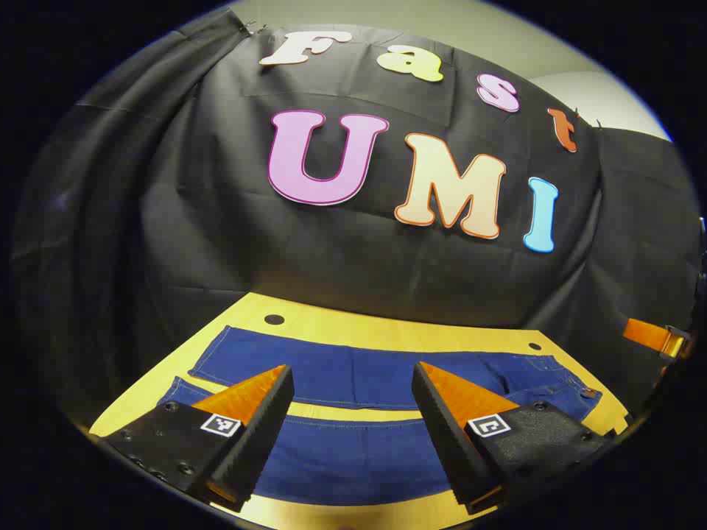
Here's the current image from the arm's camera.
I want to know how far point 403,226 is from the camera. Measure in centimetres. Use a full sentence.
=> Point 403,226 appears at a camera distance of 58.5 cm.
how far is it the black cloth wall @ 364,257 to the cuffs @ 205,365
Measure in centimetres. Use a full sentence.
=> A straight line from the black cloth wall @ 364,257 to the cuffs @ 205,365 would be 46.8 cm long.
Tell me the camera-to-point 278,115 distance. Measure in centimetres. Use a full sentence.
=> The camera is separated from point 278,115 by 47.9 cm.
